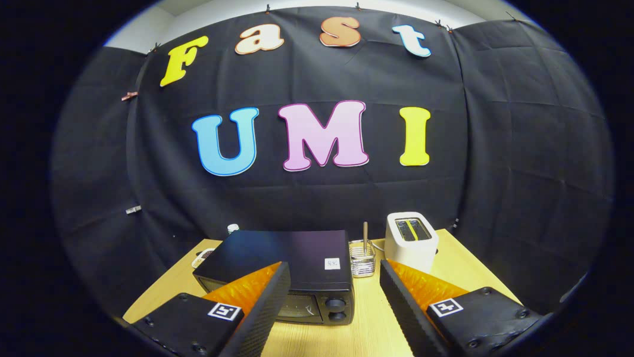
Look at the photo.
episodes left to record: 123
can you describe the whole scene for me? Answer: a gripper with two orange and black fingers reaches over a light wooden table that holds a black boxy appliance with knobs, a small wire rack and a white toaster. behind the table hangs a black curtain with big colorful letters on it. the view is round and dark at the edges, like a fisheye lens.
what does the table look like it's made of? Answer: it looks like light-colored wood.
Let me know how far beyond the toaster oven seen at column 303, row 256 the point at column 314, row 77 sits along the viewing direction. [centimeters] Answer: Approximately 43.0 cm.
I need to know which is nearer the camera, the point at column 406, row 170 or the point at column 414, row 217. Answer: The point at column 414, row 217, I think.
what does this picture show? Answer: it shows a two-fingered gripper over a table with a few kitchen items, in front of a black curtain with colorful letters.
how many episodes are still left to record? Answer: there are 123 episodes left to record.
